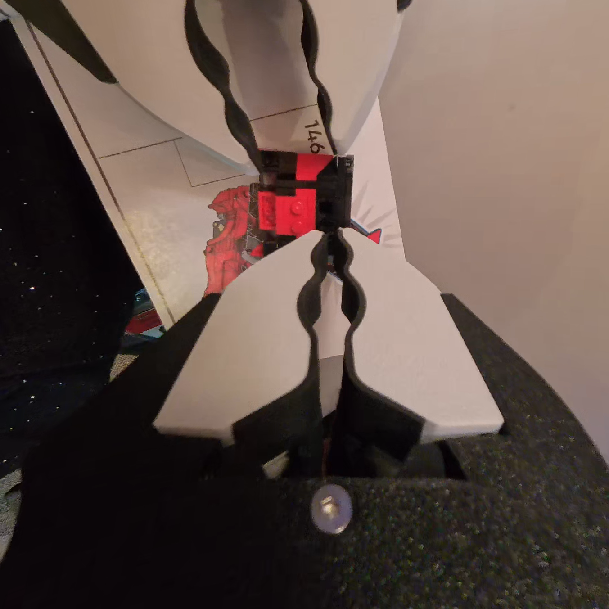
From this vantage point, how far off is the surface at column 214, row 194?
6.3in

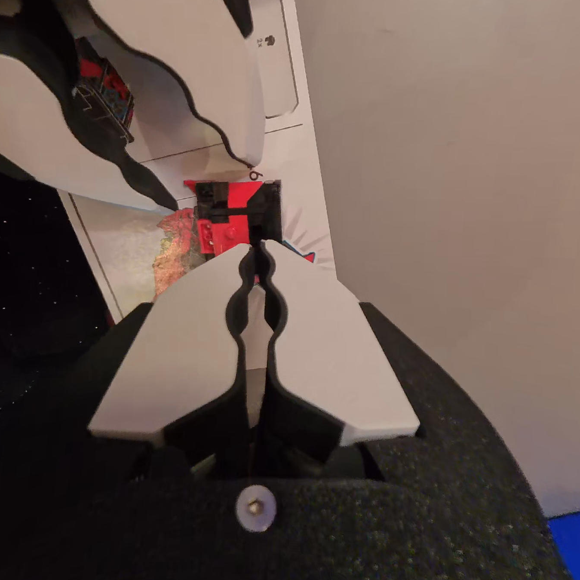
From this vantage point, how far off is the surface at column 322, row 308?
3.7in

